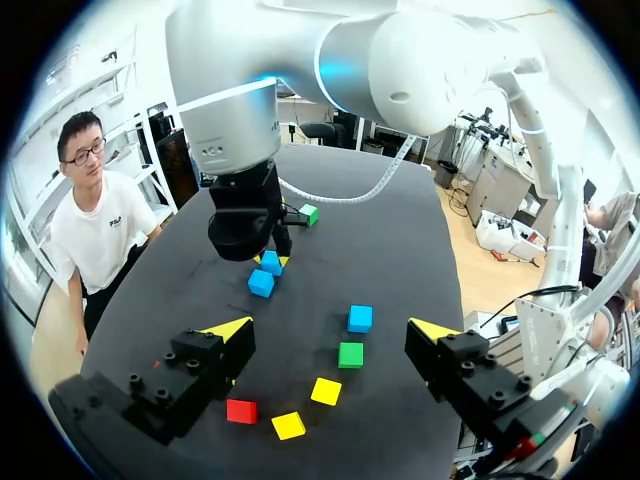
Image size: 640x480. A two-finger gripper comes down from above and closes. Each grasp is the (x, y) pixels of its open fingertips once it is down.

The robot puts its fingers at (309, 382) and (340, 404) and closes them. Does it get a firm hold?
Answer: Yes

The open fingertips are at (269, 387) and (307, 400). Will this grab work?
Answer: No

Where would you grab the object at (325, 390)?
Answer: [[306, 386], [344, 397]]

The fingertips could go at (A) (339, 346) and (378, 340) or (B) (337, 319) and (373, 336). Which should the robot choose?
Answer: B

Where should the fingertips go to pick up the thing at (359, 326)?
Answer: [[340, 320], [375, 323]]

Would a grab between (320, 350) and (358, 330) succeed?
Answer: No

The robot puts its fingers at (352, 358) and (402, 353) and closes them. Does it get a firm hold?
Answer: No

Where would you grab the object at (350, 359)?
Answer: [[329, 357], [367, 357]]

